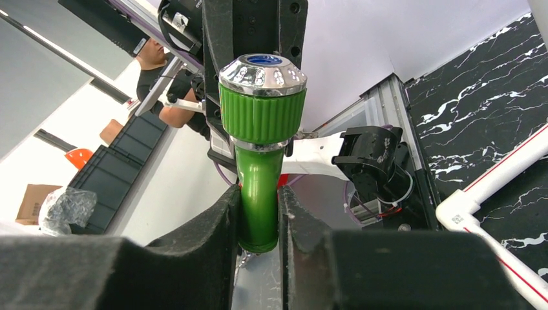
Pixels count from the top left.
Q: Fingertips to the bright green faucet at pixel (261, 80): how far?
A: 63 millimetres.
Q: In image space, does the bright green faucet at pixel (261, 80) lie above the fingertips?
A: Yes.
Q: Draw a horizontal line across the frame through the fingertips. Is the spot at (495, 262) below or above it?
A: Below.
